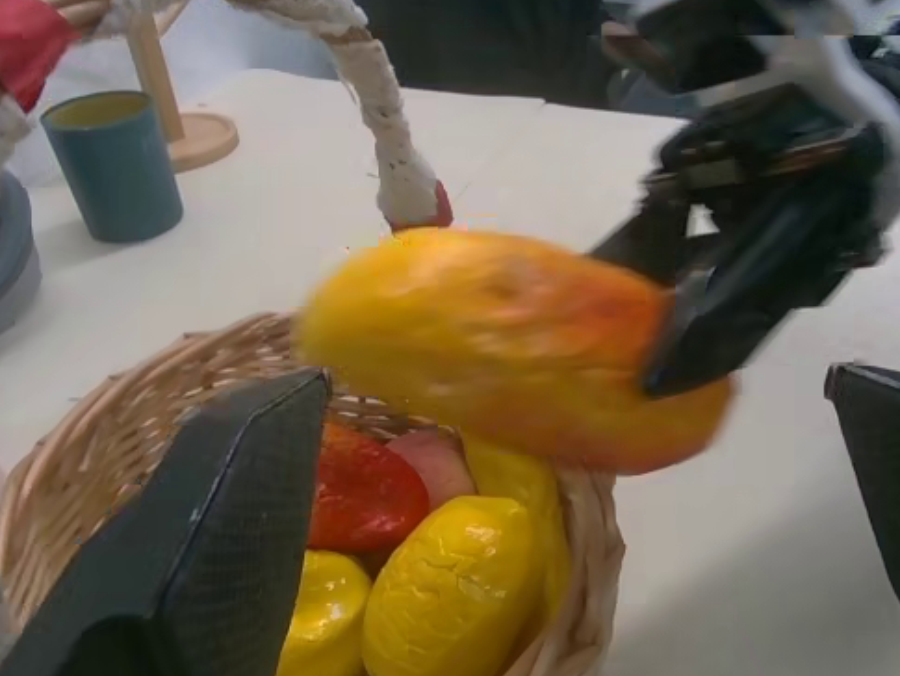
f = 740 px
Input: what depth is the mango-like fruit at column 516, row 340 at
Answer in centimetres. Return JSON.
Output: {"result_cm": 15.3}
Input: Could you tell me the width of the mango-like fruit at column 516, row 340, in centimetres? Return JSON.
Output: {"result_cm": 4.5}
Input: The length of the mango-like fruit at column 516, row 340 is what, in centimetres? Return JSON.
Output: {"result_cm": 10.0}
Input: What is the distance between the camera and the lemon at column 321, row 647, in centimetres? Return JSON.
Output: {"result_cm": 24.5}
